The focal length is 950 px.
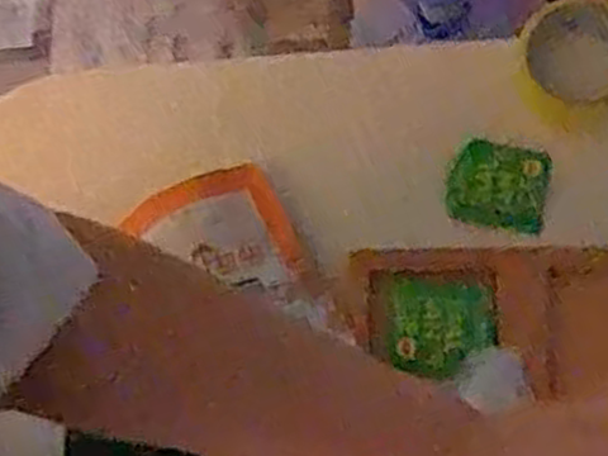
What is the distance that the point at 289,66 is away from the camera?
2.562ft

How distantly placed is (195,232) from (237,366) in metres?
0.100

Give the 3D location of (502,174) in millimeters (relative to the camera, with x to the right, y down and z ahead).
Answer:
(149, -41, 702)

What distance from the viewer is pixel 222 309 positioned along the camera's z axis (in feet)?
2.152

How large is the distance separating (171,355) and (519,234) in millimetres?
266

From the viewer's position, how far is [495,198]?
2.310ft

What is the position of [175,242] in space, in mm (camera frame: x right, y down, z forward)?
(-89, 10, 678)

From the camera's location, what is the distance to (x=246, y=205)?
0.686m

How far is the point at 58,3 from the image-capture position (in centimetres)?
146.7

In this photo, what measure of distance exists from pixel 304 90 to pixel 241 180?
0.134 m

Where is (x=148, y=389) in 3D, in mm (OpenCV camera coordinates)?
(-101, 106, 643)

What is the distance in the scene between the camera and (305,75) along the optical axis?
794mm

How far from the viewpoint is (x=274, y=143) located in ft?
2.787

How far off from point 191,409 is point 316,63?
307 mm

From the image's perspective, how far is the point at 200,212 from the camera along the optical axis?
0.685m

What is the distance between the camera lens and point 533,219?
69.6 cm
